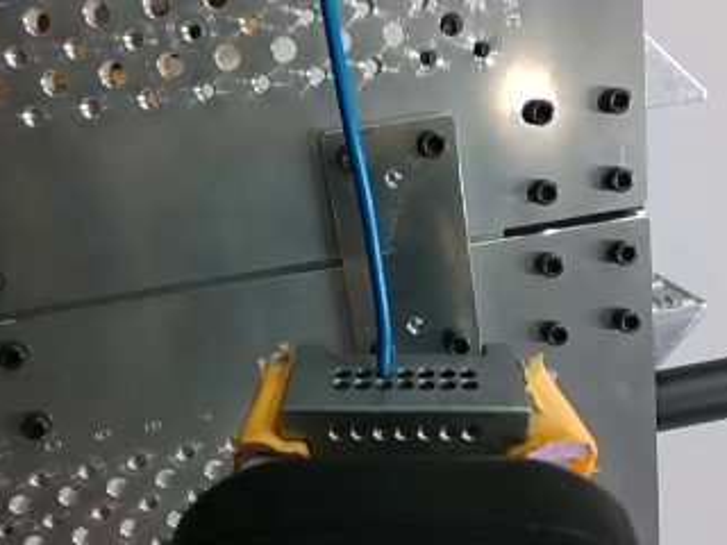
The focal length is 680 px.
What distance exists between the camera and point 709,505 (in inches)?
13.55

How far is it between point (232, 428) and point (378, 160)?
4.92 inches

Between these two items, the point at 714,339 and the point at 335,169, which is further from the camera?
the point at 714,339

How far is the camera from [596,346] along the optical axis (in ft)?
0.933

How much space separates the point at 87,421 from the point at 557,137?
21.6 cm

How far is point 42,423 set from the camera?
27.3 cm

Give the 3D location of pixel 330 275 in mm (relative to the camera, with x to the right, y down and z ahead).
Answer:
(-13, 1, 268)

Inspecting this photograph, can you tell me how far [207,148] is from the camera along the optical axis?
0.253 metres

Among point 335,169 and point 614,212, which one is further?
point 614,212

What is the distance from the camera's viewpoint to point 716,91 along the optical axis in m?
0.283

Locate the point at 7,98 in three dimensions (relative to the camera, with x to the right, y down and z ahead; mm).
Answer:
(-122, -60, 244)

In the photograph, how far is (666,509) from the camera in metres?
0.343

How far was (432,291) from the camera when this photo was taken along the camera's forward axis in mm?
268

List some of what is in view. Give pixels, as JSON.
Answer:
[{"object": "connector", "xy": [407, 407]}, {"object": "blue cable", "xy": [371, 225]}]

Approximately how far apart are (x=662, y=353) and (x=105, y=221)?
9.50 inches

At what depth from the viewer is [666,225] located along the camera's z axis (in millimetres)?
310

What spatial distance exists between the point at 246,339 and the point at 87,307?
6.0 centimetres

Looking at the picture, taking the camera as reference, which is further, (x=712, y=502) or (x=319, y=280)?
(x=712, y=502)
